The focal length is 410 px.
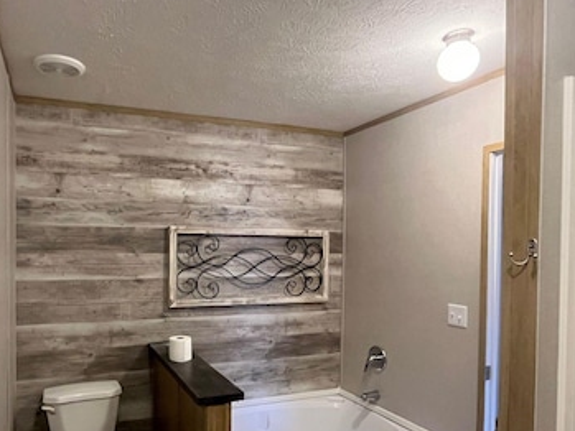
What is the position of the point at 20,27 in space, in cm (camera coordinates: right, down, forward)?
(-107, -75, 157)

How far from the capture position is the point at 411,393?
2.59 metres

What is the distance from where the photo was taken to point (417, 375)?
2.57 meters

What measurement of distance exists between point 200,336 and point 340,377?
118 centimetres

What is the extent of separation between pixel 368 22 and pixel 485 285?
1396 mm

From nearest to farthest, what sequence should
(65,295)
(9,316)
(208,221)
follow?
1. (9,316)
2. (65,295)
3. (208,221)

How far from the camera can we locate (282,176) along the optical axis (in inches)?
118

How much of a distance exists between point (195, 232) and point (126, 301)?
0.62 metres

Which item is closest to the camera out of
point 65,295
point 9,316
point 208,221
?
point 9,316

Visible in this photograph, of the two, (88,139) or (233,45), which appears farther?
(88,139)

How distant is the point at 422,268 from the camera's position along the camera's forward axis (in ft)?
8.62

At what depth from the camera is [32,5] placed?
1455 millimetres

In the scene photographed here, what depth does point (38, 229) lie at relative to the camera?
7.14 ft

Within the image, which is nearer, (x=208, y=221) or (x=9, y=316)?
(x=9, y=316)

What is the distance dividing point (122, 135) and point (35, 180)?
23.0 inches

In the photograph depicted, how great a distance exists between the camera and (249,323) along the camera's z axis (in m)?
2.76

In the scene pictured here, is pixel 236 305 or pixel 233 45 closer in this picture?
pixel 233 45

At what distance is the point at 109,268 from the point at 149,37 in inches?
52.3

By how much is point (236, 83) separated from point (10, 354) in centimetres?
188

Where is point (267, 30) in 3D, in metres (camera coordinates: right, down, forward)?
(-0.11, -0.74, 1.78)

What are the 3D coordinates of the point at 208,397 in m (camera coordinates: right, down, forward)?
(-0.32, 0.73, 1.55)

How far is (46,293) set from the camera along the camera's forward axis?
7.10 ft

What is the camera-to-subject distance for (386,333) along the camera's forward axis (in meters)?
2.79
